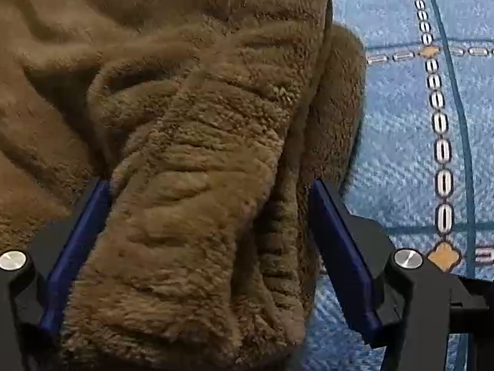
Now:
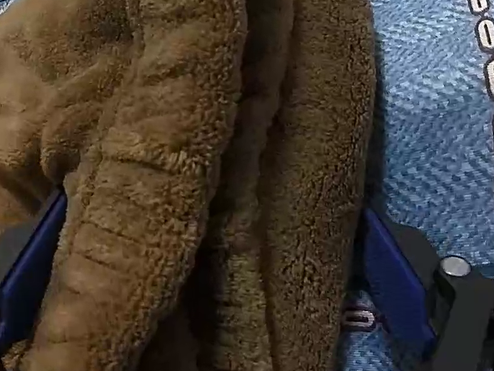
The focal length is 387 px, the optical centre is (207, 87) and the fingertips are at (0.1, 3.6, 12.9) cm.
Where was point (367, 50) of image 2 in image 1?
[363, 86]
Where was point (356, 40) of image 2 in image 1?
[359, 77]
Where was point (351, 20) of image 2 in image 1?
[359, 65]
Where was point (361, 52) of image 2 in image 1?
[360, 86]
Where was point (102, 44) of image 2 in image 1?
[200, 14]
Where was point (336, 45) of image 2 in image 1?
[349, 75]
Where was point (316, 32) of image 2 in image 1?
[339, 63]
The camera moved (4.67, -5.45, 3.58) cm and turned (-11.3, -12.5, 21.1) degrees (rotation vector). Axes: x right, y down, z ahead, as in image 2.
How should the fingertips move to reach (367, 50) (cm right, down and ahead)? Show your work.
In image 1: (363, 86)
Lens distortion: large, but it has little effect on this depth
Corrected for the turn = (363, 86) rotated by (11.3, 12.5, -21.1) degrees = (451, -78)
Parallax in y = -78 - 50 = -128 px
Pixels from centre = -78 - 87 = -165 px
Depth = (focal length · move down - pixels from centre · move ahead) / parallax = (387 · (-5.45) - (-165) · 3.58) / (-128) = (-2109.15 - (-590.7)) / (-128) = -1518.45 / (-128) = 11.9 cm
Right of the camera ≈ 5.3 cm
Down from the camera ≈ -1.2 cm
From the fingertips = (right, down, depth) - fingertips = (5.3, -1.2, 11.9) - (0.1, 3.6, 12.9) = (5.2, -4.8, -1.0) cm
Between the fingers? no
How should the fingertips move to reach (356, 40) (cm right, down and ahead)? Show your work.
In image 1: (359, 77)
Lens distortion: small
Corrected for the turn = (359, 77) rotated by (11.3, 12.5, -21.1) degrees = (443, -86)
Parallax in y = -86 - 40 = -126 px
Pixels from centre = -86 - 87 = -173 px
Depth = (focal length · move down - pixels from centre · move ahead) / parallax = (387 · (-5.45) - (-173) · 3.58) / (-126) = (-2109.15 - (-619.34)) / (-126) = -1489.81 / (-126) = 11.8 cm
Right of the camera ≈ 4.8 cm
Down from the camera ≈ -1.5 cm
From the fingertips = (right, down, depth) - fingertips = (4.8, -1.5, 11.8) - (0.1, 3.6, 12.9) = (4.7, -5.1, -1.1) cm
Between the fingers? no
